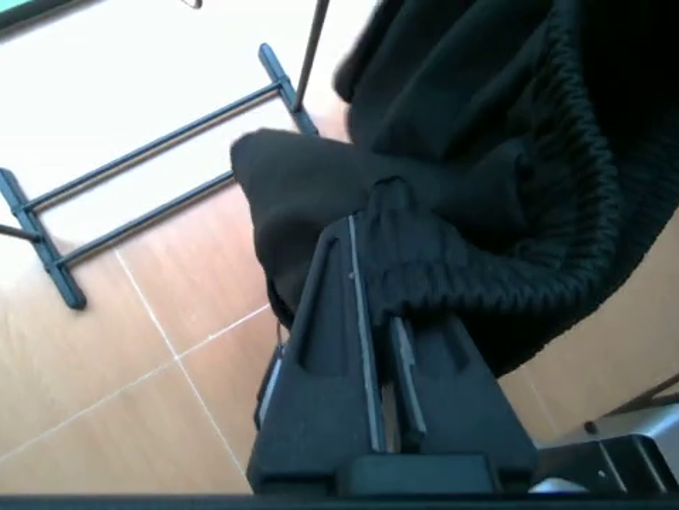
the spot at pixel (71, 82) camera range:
115.3 cm
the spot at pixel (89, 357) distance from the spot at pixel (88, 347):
2.5 cm
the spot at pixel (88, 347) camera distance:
113.1 cm
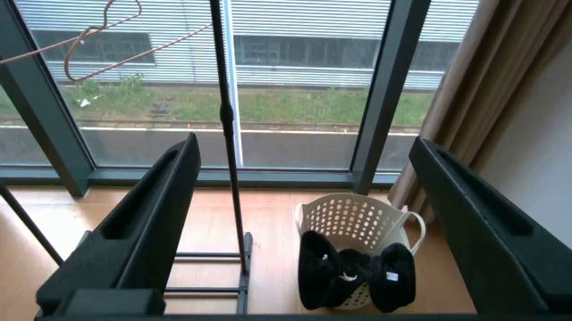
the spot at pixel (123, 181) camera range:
155.4 cm
